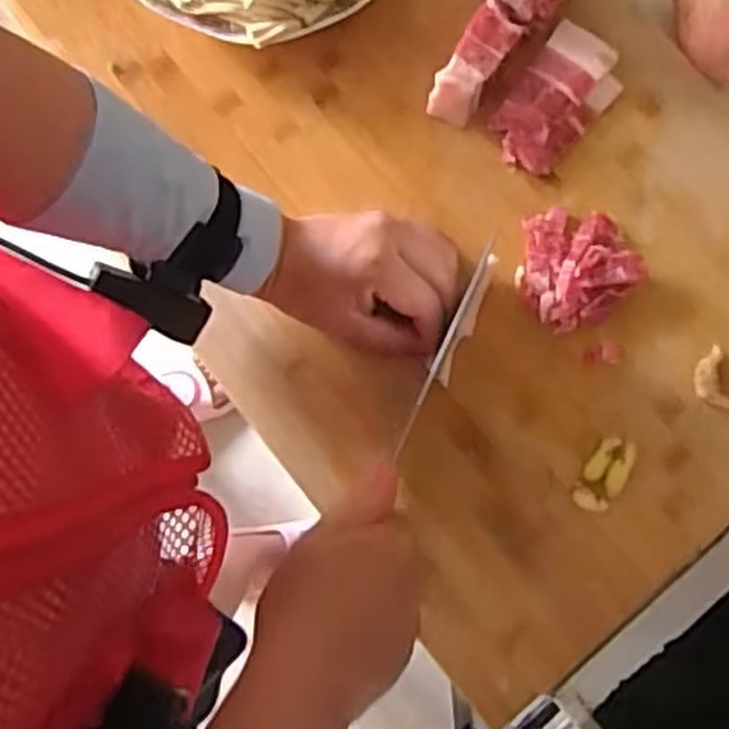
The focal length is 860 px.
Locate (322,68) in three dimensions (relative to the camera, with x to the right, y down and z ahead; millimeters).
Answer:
(-29, -204, 580)

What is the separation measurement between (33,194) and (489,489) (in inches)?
12.19

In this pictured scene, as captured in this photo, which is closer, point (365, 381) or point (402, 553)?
point (402, 553)

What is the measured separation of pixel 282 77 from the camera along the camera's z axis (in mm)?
583

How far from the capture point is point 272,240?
49.9cm

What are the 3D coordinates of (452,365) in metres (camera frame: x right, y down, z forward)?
(0.056, 0.000, 0.541)

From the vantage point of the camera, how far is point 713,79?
0.560m

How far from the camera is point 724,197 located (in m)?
0.549

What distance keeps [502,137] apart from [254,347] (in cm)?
21.6

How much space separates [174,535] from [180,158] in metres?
0.229

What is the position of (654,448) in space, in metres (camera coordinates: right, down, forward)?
(0.181, 0.052, 0.530)

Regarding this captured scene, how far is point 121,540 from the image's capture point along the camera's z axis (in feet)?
1.516

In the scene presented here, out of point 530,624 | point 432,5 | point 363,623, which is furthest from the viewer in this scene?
point 432,5

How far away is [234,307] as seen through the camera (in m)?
0.550

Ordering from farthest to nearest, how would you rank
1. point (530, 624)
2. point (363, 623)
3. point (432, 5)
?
point (432, 5) → point (530, 624) → point (363, 623)

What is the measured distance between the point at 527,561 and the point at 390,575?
144 mm

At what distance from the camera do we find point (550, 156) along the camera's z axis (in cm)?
55.9

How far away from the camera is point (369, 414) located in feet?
1.807

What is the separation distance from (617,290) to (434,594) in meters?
0.222

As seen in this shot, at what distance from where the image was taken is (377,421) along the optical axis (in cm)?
54.8

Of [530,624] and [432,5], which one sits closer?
[530,624]

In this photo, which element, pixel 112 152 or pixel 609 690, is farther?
pixel 609 690

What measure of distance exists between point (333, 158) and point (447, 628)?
314mm
